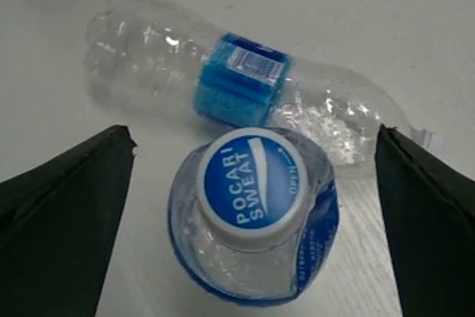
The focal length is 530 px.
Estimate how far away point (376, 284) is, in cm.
31.8
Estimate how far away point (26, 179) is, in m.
0.102
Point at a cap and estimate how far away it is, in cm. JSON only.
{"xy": [252, 173], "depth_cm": 14.0}
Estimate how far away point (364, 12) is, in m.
0.387
